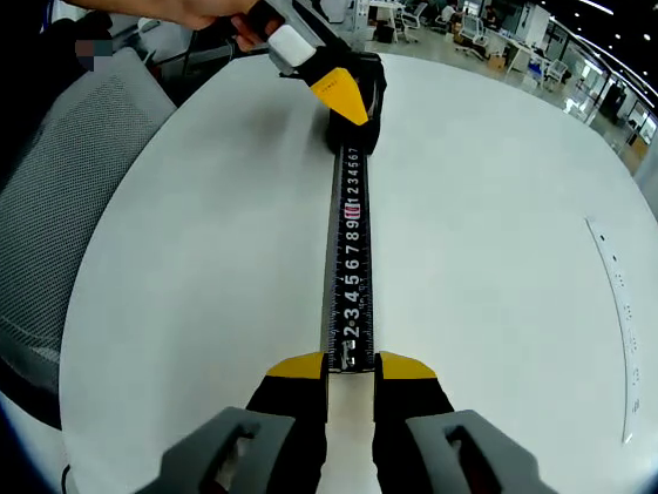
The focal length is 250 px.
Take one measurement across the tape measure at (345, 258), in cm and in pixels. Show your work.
Actual span: about 2.3 cm
Endpoints: (331, 258), (371, 258)
Span in the image = 371 - 331 = 40 px
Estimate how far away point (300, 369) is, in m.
0.085
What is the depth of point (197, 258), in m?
0.146
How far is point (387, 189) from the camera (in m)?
0.187
